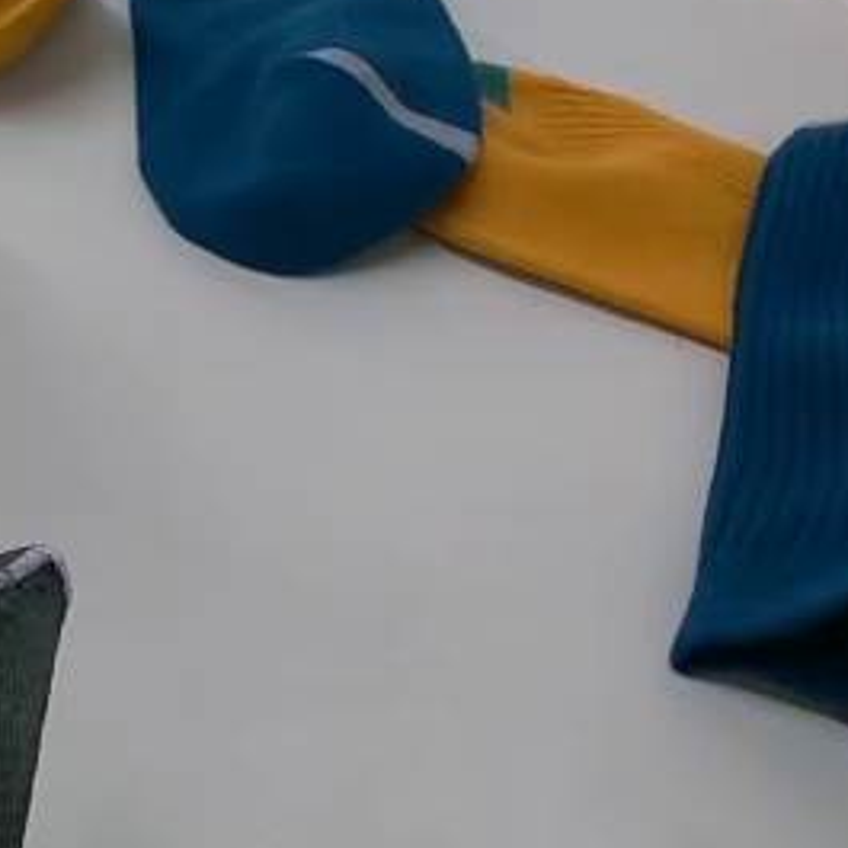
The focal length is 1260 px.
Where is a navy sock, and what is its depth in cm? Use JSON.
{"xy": [308, 110], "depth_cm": 23.8}
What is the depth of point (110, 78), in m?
0.283
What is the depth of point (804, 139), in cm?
27.5
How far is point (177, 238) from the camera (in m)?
0.242
